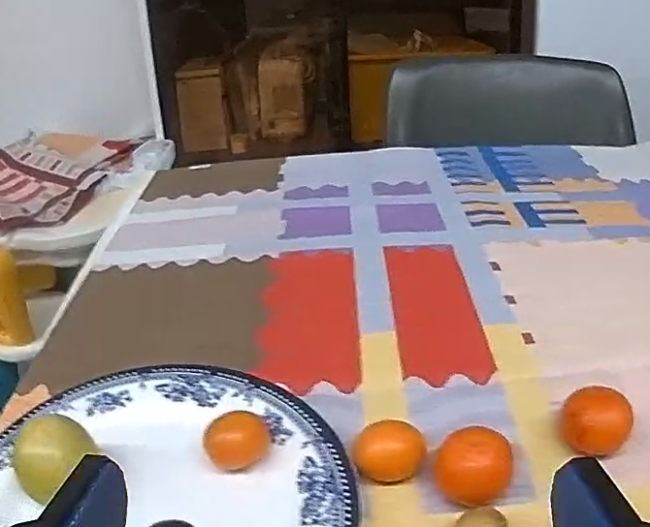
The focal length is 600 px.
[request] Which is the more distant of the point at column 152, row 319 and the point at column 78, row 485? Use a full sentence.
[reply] From the camera's viewpoint, the farther of the point at column 152, row 319 and the point at column 78, row 485 is the point at column 152, row 319.
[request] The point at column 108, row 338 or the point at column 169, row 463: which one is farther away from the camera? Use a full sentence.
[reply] From the camera's viewpoint, the farther of the point at column 108, row 338 and the point at column 169, row 463 is the point at column 108, row 338.
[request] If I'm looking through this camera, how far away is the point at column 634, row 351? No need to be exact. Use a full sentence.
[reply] The distance between the camera and the point at column 634, row 351 comes out to 0.36 meters.
